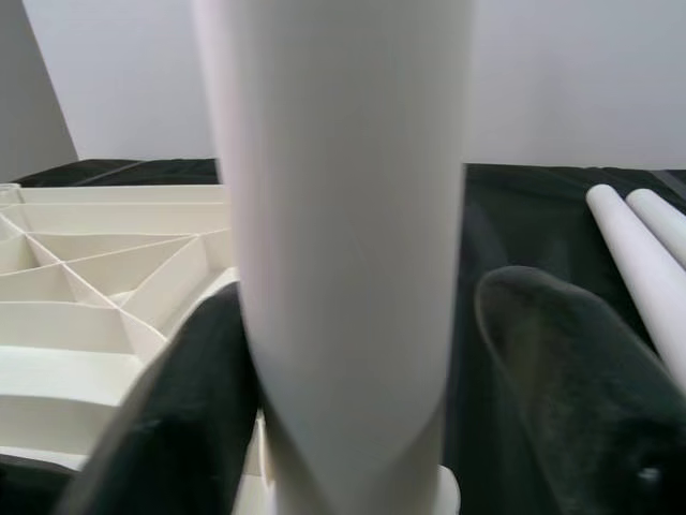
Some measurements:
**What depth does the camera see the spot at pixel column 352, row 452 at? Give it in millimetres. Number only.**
72

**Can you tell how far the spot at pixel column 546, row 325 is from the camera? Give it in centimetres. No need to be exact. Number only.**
7

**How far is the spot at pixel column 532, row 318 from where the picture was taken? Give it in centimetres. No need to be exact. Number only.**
7

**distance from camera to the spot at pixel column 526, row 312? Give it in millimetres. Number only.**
76

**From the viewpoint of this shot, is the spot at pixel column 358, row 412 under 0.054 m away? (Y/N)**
N

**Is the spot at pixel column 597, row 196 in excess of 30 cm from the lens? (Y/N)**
Y

